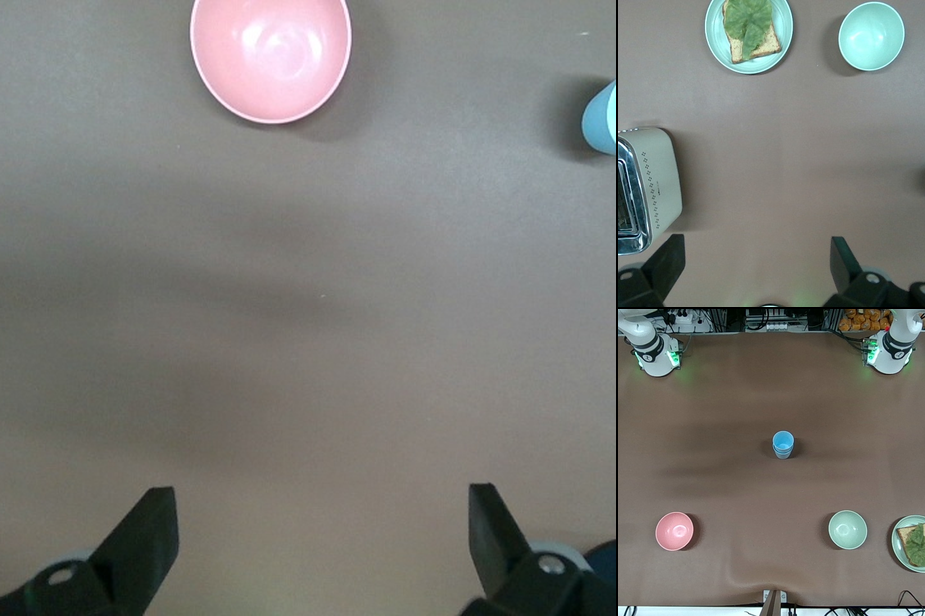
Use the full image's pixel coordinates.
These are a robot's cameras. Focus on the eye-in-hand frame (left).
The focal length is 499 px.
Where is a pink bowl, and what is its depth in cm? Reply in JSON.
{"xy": [271, 58], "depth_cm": 44.9}
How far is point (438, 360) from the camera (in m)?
0.52
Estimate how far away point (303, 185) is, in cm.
48.7
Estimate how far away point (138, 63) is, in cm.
46.7
